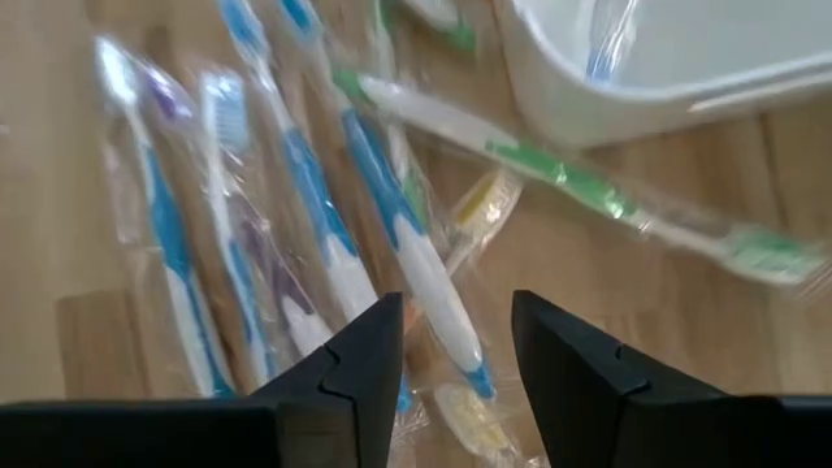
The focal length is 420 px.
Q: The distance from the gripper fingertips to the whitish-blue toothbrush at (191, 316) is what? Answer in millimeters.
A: 123 millimeters.
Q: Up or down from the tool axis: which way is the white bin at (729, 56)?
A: Up.
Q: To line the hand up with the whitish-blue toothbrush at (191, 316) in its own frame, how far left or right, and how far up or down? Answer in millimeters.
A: Left 106 millimeters, down 35 millimeters.
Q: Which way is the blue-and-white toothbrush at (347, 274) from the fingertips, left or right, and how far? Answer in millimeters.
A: Left 39 millimeters.
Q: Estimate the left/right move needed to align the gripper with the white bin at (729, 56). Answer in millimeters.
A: Right 106 millimeters.
